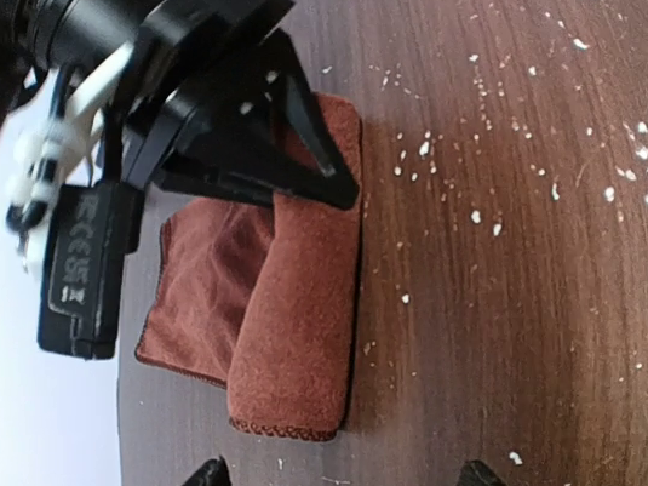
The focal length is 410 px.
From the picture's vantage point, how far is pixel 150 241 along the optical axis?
453mm

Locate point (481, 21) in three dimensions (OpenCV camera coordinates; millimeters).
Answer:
(66, -96, 148)

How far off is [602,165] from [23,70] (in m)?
0.23

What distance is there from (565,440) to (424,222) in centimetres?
9.4

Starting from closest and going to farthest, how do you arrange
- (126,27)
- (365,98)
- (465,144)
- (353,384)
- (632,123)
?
(632,123) → (126,27) → (465,144) → (353,384) → (365,98)

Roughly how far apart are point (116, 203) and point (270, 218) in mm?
122

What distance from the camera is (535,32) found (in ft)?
0.42

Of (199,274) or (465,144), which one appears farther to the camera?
(199,274)

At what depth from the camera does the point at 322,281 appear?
6.40 inches

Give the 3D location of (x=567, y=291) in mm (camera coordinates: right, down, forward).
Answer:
(73, 14, 106)

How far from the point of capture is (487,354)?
123mm

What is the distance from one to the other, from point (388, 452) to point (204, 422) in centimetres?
17.6

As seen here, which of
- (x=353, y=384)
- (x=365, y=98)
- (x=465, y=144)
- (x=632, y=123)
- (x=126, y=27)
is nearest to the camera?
(x=632, y=123)

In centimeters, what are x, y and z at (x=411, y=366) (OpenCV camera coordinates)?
(3.3, 4.6, 14.6)

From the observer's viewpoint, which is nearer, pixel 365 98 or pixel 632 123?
pixel 632 123

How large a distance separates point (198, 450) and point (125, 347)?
27.1cm

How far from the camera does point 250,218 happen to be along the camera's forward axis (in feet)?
0.79

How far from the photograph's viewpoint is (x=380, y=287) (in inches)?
6.51

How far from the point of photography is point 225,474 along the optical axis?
0.290 feet

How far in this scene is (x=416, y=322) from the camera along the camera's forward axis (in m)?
0.15

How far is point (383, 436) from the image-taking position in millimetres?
148

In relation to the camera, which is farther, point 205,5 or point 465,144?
point 465,144

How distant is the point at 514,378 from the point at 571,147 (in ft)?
0.25
